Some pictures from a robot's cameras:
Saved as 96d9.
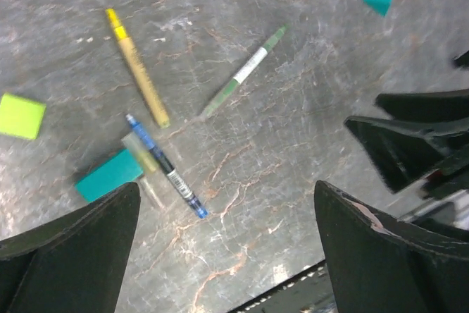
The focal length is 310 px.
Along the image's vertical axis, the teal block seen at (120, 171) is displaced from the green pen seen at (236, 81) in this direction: down.
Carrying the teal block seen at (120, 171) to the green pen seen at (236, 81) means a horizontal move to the right in the frame.
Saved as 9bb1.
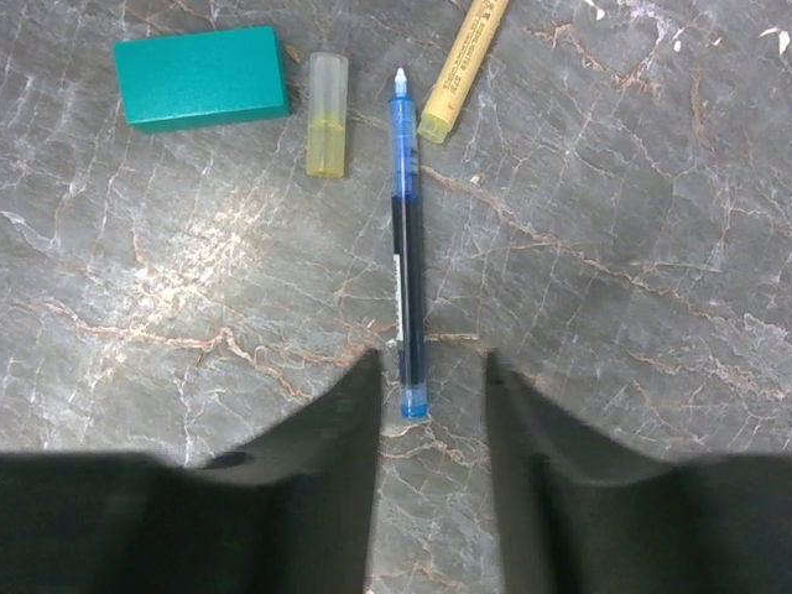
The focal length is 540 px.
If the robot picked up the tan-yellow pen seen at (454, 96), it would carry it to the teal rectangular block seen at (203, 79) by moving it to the left in the frame.
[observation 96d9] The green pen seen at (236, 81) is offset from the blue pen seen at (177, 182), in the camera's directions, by 0.054 meters to the right, 0.099 meters up and 0.030 meters forward.
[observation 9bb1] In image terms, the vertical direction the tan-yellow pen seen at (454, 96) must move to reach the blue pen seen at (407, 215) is down.
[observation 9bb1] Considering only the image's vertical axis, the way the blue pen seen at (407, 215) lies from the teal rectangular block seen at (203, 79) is down.
